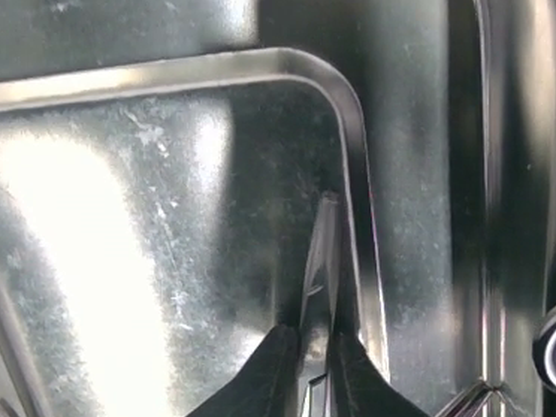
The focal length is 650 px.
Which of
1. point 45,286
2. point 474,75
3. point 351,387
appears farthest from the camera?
point 45,286

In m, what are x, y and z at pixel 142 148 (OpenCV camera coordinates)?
(-0.028, -0.012, 0.141)

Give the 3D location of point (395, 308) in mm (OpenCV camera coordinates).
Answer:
(28, 23, 148)

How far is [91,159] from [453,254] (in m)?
0.082

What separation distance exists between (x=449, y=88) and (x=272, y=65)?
35mm

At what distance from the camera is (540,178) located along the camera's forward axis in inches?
4.91

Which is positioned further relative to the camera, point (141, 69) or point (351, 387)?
point (141, 69)

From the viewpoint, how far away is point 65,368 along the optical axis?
163 mm

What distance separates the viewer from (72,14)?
0.433 ft

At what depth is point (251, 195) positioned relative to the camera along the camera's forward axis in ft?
0.466

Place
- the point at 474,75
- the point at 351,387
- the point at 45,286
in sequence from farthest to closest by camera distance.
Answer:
the point at 45,286, the point at 474,75, the point at 351,387

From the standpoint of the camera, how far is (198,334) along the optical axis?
0.156 metres

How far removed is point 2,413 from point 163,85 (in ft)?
0.324

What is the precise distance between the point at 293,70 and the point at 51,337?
8.8cm

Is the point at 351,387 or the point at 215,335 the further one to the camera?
the point at 215,335

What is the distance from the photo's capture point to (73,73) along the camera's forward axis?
0.448 ft

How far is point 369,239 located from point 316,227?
0.040 feet

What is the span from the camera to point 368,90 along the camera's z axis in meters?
0.132

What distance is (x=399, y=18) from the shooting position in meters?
0.126

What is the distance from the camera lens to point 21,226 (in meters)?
0.150

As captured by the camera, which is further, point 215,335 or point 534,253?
point 215,335

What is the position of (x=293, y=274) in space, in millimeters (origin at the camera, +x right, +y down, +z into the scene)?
(4, 15, 148)

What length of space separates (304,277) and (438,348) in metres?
0.037
